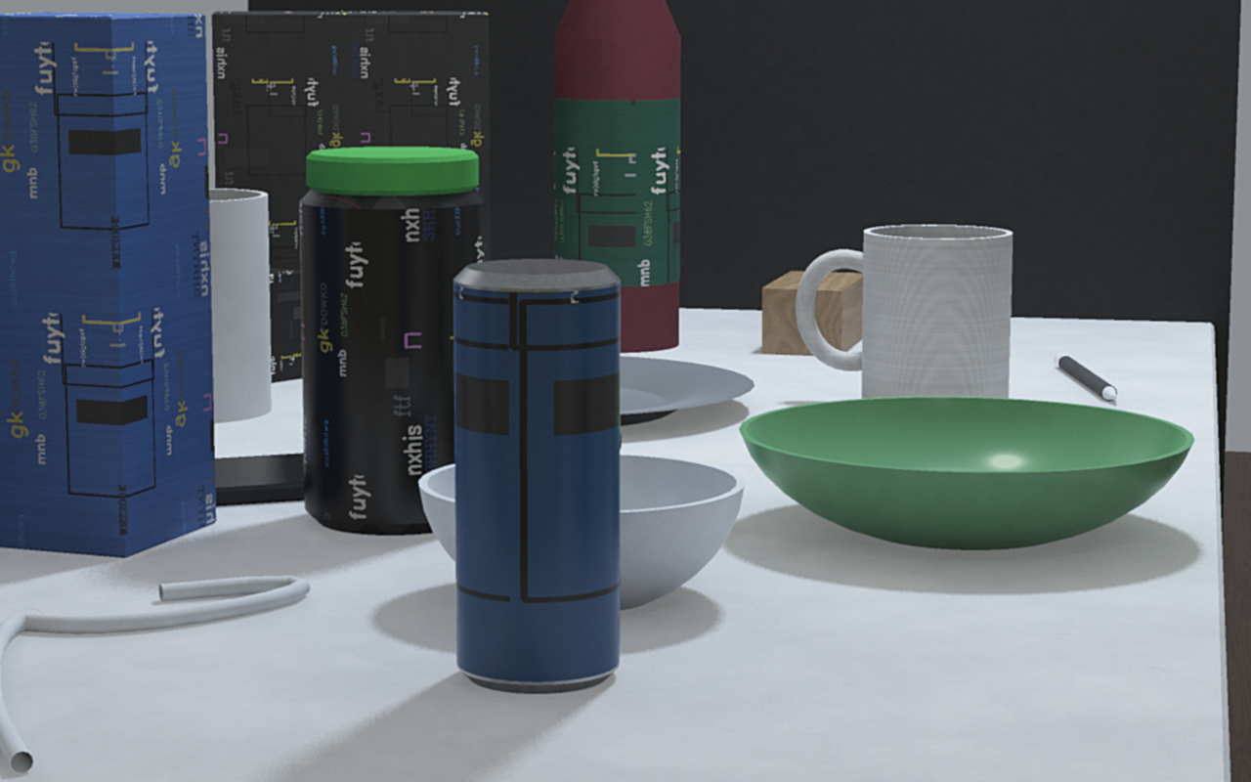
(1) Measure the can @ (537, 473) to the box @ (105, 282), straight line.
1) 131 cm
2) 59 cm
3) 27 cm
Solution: 3) 27 cm
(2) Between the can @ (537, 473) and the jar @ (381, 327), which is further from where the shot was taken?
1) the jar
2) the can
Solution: 1) the jar
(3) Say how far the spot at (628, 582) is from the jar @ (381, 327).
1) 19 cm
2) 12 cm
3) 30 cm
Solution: 1) 19 cm
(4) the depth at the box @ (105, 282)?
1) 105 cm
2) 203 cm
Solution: 1) 105 cm
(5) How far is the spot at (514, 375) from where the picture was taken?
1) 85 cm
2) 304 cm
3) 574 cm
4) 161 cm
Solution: 1) 85 cm
